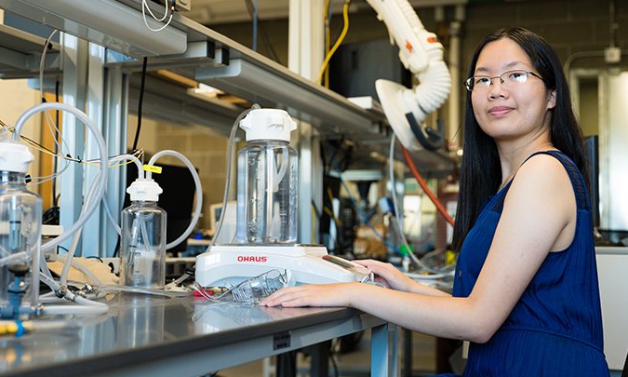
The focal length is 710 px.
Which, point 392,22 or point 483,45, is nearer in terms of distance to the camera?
point 483,45

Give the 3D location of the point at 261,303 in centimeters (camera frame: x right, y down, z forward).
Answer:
(-9, 19, 117)

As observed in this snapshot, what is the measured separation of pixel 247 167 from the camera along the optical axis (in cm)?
162

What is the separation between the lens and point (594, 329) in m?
1.26

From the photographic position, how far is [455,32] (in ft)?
19.9

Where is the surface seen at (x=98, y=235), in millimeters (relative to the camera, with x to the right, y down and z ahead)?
(-506, 111, 1655)

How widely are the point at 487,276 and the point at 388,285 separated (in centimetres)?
36

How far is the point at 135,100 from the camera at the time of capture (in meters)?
2.12

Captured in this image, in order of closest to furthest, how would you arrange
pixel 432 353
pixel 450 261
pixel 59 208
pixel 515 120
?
1. pixel 515 120
2. pixel 59 208
3. pixel 450 261
4. pixel 432 353

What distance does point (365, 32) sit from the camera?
20.9ft

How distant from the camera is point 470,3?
6.15 m

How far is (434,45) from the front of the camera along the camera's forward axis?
2.56m

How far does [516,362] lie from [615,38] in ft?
17.0

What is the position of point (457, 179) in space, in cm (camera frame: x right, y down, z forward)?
(105, -7, 516)

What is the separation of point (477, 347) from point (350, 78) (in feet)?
5.80

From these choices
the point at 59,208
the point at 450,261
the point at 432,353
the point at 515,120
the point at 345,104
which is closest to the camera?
the point at 515,120

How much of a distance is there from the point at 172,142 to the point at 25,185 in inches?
233

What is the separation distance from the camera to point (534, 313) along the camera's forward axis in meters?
1.23

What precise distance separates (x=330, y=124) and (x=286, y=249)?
4.11 feet

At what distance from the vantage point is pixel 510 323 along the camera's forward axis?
1.25 m

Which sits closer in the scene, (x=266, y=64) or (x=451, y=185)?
(x=266, y=64)

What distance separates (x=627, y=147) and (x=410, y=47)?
3602 millimetres

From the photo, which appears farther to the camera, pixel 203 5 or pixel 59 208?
pixel 203 5
